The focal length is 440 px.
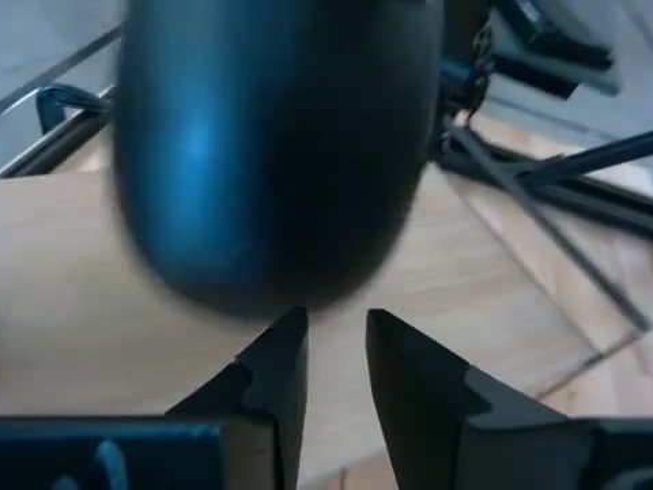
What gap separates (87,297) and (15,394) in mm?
50

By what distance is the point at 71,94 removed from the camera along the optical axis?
472 millimetres

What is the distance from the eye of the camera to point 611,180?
0.655 meters

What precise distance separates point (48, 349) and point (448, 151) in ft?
1.733

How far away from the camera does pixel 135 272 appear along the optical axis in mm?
213

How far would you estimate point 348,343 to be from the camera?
0.216 metres

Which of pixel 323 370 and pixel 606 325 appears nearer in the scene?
pixel 323 370

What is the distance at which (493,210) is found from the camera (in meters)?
0.558

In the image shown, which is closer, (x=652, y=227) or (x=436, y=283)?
(x=436, y=283)

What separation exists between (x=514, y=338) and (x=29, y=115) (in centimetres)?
209.0

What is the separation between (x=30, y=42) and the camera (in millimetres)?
2047

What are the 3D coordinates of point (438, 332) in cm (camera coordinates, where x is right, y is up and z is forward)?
(5.8, -4.6, 23.4)

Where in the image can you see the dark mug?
(270, 151)

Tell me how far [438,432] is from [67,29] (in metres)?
2.781

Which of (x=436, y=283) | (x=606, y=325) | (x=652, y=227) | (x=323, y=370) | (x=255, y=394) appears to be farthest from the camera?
(x=652, y=227)

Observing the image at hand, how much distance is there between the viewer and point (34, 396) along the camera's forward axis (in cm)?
16.5

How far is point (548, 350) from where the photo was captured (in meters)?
0.243

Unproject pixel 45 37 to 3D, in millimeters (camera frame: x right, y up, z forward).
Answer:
(-1400, 1034, 2102)
